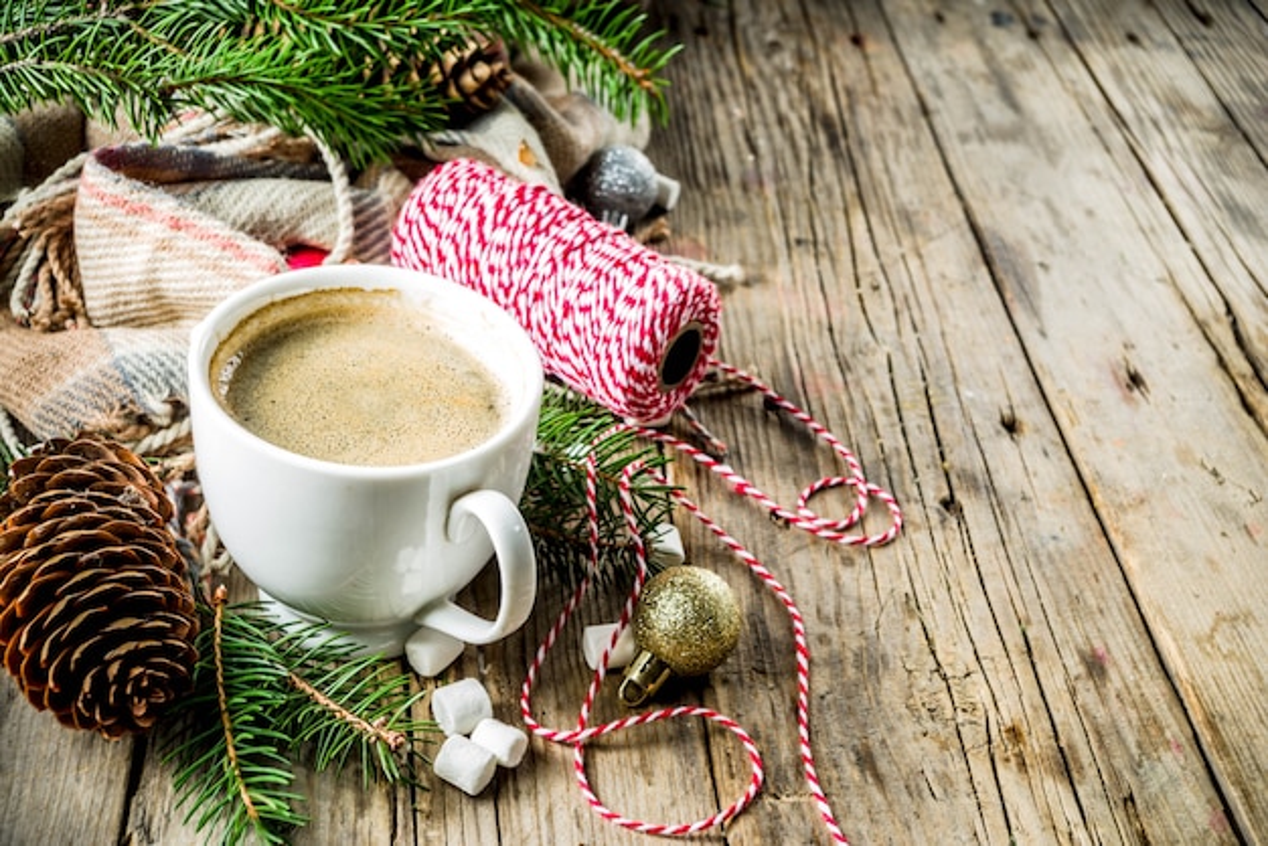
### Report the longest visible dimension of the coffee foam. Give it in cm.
7.5 cm

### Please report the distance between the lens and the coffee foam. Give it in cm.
48.4 cm

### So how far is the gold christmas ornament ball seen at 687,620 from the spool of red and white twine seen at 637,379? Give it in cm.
9.0 cm

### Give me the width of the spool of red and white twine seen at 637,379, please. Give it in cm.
5.3 cm

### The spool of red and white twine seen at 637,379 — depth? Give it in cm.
55.6 cm

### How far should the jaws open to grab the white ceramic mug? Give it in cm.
8.5 cm

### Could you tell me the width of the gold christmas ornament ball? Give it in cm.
2.8 cm

